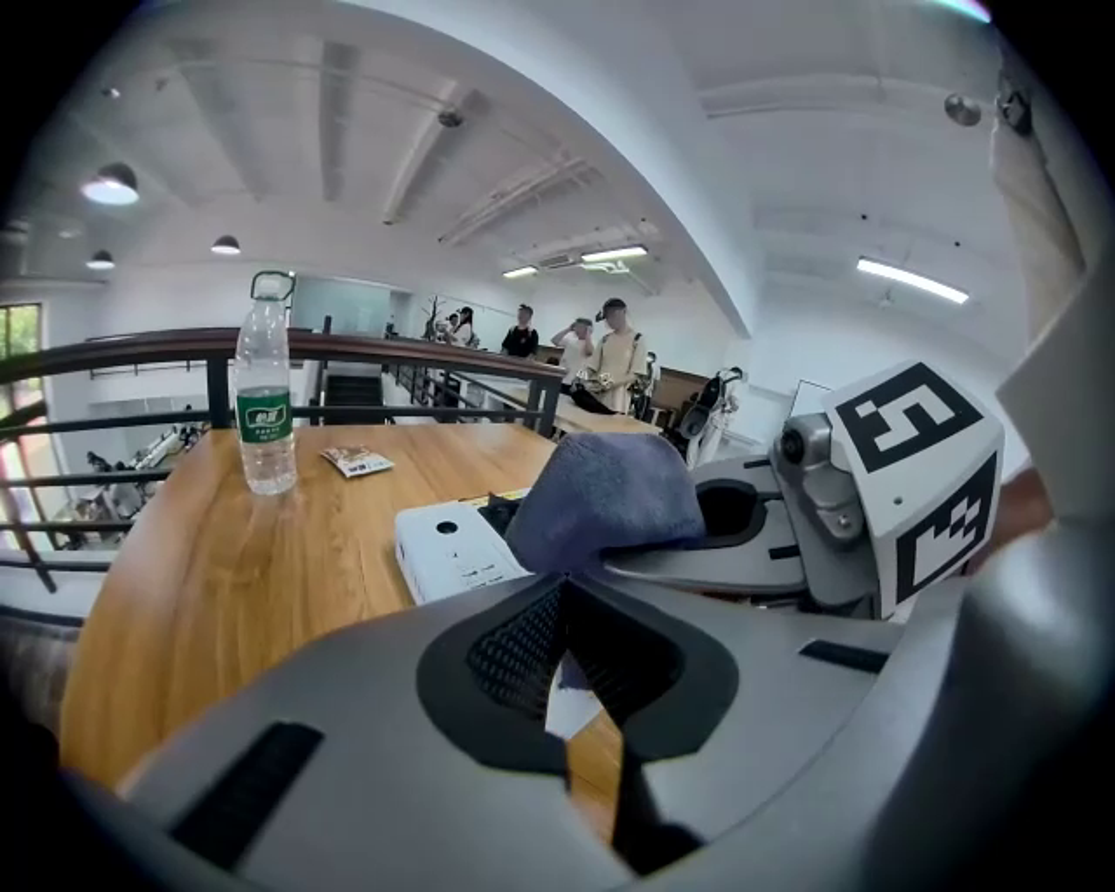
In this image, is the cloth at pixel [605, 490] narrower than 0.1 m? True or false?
true
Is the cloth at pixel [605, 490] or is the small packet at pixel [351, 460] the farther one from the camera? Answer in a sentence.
When the cloth at pixel [605, 490] and the small packet at pixel [351, 460] are compared by camera distance, the farther is the small packet.
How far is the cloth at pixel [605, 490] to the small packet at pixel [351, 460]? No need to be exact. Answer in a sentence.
From the cloth at pixel [605, 490] to the small packet at pixel [351, 460] it is 0.52 m.
